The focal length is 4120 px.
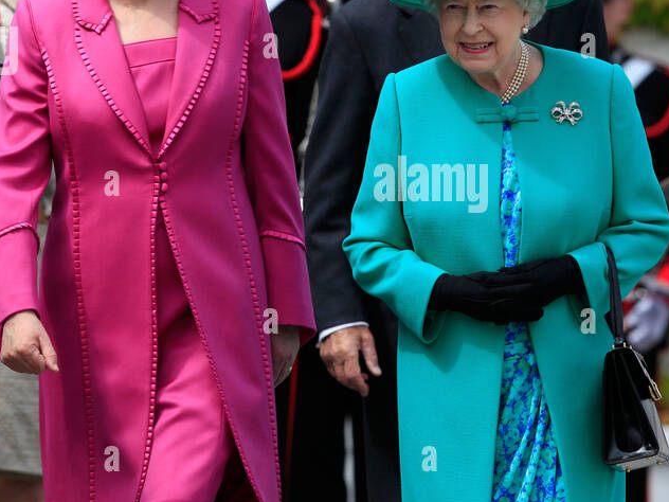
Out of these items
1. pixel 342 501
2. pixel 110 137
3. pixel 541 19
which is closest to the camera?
pixel 110 137

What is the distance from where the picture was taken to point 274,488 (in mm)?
8257

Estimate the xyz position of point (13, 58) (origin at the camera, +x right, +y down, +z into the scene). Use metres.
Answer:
(-0.63, -0.38, 8.14)

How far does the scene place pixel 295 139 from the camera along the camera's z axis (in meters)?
11.5

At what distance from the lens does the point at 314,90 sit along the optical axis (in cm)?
1170

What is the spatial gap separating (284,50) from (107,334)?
3.86 m

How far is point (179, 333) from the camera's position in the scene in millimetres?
8088

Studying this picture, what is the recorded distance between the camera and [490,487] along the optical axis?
26.4 ft

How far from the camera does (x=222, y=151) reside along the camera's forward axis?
8179 mm

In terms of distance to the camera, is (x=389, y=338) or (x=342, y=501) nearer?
(x=389, y=338)

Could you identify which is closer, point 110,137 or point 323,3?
point 110,137

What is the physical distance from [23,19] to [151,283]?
60 cm

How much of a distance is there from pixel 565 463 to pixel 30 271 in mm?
1110

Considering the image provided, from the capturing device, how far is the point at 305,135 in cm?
1154

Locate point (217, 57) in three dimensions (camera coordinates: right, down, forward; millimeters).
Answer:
(-232, -383, 8178)

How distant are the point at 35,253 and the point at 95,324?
21 cm

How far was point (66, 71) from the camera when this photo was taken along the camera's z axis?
26.3ft

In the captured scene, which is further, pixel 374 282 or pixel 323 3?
pixel 323 3

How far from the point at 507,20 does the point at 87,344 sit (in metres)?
1.05

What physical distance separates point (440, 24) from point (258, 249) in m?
0.60

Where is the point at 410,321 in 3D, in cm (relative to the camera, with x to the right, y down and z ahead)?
(15, 14, 813)

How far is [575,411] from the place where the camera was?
8071 mm

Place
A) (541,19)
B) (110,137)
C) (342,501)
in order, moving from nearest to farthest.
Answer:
(110,137)
(541,19)
(342,501)
